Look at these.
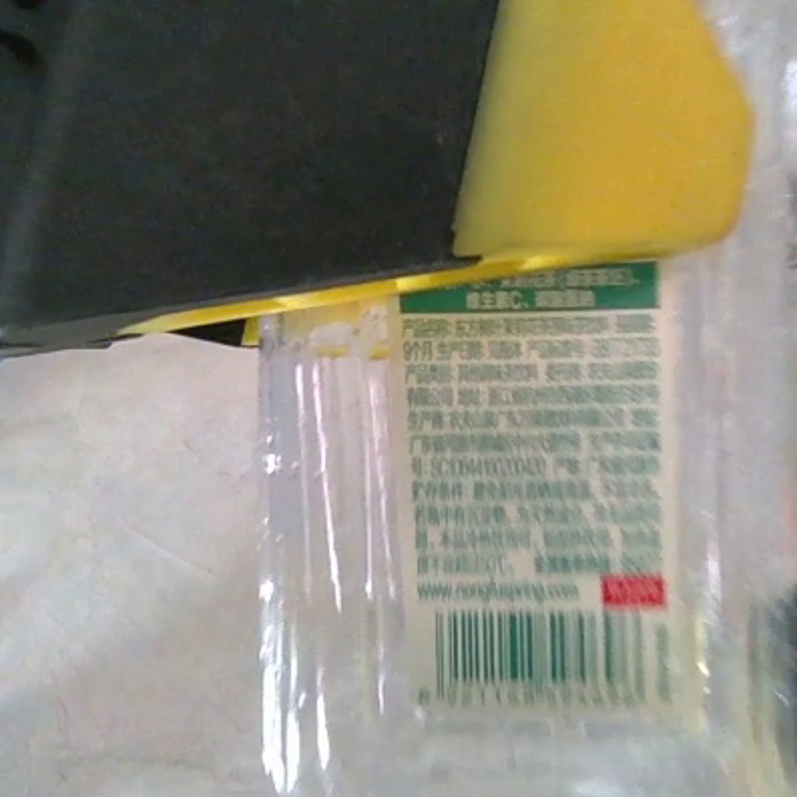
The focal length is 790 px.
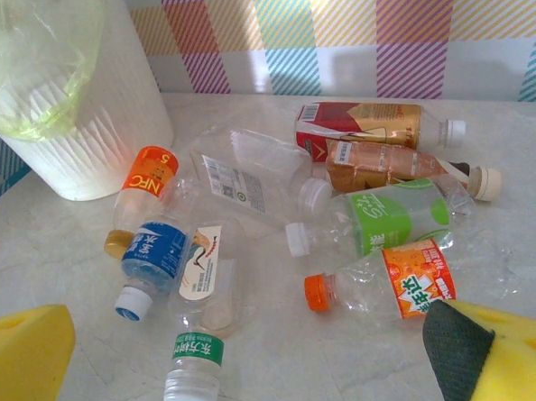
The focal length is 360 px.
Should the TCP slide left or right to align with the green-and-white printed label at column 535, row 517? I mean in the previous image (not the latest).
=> right
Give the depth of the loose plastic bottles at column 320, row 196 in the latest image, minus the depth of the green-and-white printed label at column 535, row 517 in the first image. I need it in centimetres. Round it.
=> 27
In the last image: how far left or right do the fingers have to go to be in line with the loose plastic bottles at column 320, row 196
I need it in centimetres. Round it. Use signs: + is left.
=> -7
